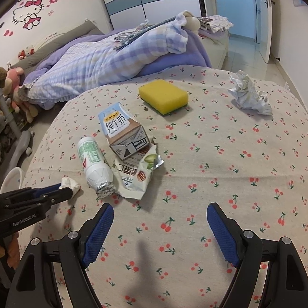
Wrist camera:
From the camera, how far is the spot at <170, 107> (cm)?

Roughly 24.2 centimetres.

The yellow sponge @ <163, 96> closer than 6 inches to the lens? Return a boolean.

False

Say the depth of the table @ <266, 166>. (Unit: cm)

Roughly 16.5 centimetres.

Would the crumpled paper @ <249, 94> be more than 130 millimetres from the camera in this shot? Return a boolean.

True

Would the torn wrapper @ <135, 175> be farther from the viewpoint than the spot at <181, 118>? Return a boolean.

False

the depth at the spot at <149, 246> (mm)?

Roughly 141 millimetres.

